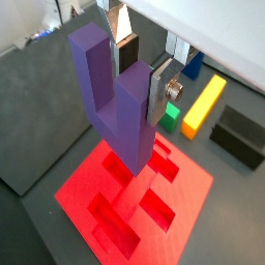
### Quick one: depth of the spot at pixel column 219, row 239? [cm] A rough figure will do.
33cm.

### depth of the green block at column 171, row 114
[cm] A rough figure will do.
43cm.

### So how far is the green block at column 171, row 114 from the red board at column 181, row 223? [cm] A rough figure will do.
21cm.

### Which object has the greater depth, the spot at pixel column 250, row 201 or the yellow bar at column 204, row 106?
The yellow bar at column 204, row 106.

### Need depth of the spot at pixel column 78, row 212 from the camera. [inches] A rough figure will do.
12in.

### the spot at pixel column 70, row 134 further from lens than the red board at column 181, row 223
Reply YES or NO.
YES.

